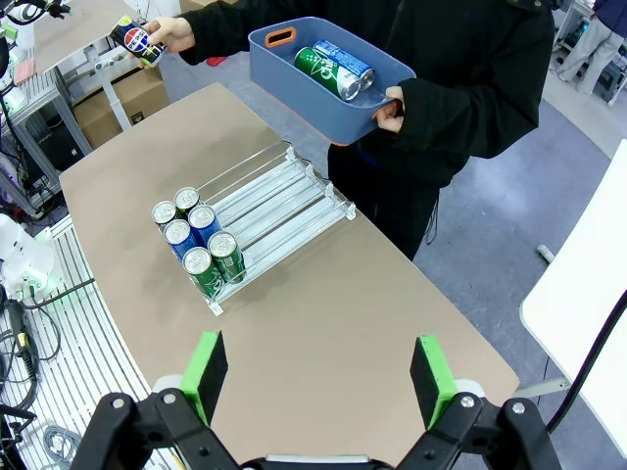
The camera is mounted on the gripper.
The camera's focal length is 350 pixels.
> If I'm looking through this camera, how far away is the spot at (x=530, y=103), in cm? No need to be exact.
52 centimetres
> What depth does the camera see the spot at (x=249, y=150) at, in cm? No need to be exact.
89 centimetres
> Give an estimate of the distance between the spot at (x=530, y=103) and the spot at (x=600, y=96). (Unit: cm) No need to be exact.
374 centimetres
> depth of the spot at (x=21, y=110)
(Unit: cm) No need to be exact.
121 centimetres
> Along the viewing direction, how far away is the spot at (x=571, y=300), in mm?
706 millimetres
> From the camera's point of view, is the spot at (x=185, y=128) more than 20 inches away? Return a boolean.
true
